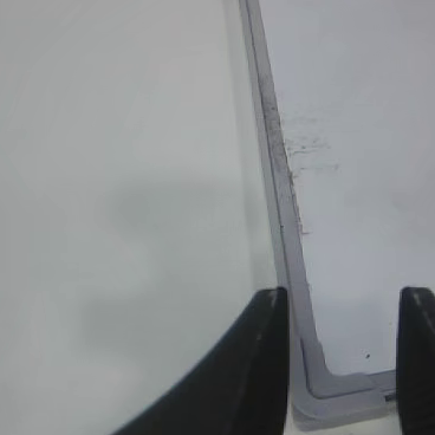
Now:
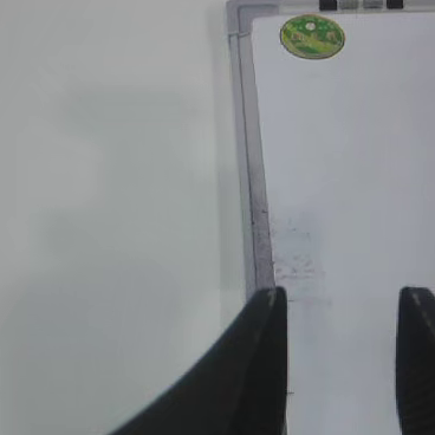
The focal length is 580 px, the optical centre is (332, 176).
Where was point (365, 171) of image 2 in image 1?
[363, 70]
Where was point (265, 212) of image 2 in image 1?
[277, 108]
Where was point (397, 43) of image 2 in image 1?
out of view
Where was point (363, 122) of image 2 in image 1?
[359, 33]
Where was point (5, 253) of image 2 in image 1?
[62, 159]
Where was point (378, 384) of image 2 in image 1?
[385, 221]
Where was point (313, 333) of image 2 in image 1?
[325, 191]
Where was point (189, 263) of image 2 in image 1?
[216, 152]
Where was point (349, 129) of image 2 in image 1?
[347, 40]
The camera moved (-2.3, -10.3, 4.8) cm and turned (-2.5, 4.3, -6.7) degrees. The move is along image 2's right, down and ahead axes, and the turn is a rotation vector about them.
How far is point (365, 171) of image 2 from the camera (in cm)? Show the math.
Same point in image 1: (363, 70)
Lens distortion: small
Corrected for the turn = (363, 70) rotated by (2.5, -4.3, 6.7) degrees = (333, 46)
Disparity in y = 46 - 171 = -125 px
Pixels from centre = 46 - 176 = -130 px
Depth = (focal length * move down - pixels from centre * move ahead) / disparity = (580 * (-10.3) - (-130) * 4.8) / (-125) = (-5974 - (-624)) / (-125) = -5350 / (-125) = 42.8 cm
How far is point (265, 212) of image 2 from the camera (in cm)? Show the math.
Same point in image 1: (277, 108)
Lens distortion: small
Corrected for the turn = (277, 108) rotated by (2.5, -4.3, 6.7) degrees = (242, 73)
Disparity in y = 73 - 212 = -139 px
Pixels from centre = 73 - 176 = -103 px
Depth = (focal length * move down - pixels from centre * move ahead) / disparity = (580 * (-10.3) - (-103) * 4.8) / (-139) = (-5974 - (-494.4)) / (-139) = -5479.6 / (-139) = 39.4 cm
